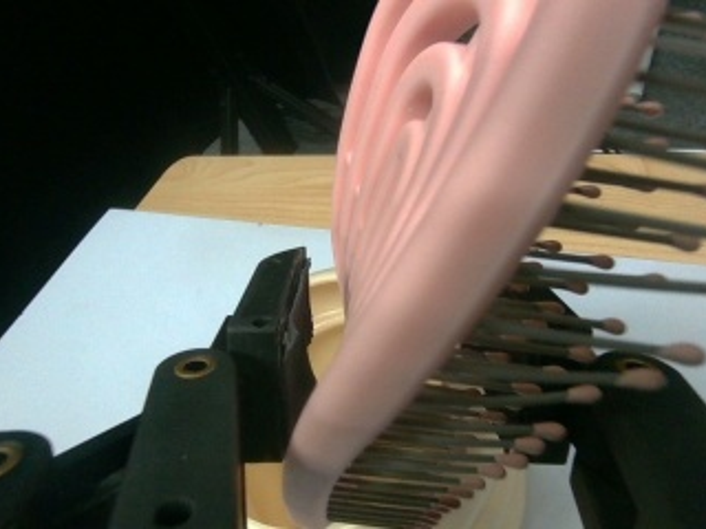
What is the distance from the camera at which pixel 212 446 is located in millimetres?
57

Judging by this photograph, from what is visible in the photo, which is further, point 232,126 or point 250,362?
point 232,126

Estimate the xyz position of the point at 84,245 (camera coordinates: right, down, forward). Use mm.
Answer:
(-249, -17, 435)

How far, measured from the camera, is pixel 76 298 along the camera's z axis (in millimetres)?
387

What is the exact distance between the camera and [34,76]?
883mm

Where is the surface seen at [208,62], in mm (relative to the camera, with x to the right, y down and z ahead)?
(-381, -531, 1244)

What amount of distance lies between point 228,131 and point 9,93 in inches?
20.70

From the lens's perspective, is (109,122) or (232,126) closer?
(109,122)

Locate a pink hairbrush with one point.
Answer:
(446, 219)

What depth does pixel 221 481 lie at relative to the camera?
0.05 m

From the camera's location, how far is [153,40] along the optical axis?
1.13 metres

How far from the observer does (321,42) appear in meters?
1.33

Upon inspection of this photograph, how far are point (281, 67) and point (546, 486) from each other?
1.36 metres

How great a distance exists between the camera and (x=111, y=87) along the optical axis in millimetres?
1033

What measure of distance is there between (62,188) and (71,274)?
0.65 m

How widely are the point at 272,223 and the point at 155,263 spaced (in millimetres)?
100

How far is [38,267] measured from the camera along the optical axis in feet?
2.98

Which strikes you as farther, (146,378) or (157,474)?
(146,378)

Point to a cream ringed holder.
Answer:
(327, 309)
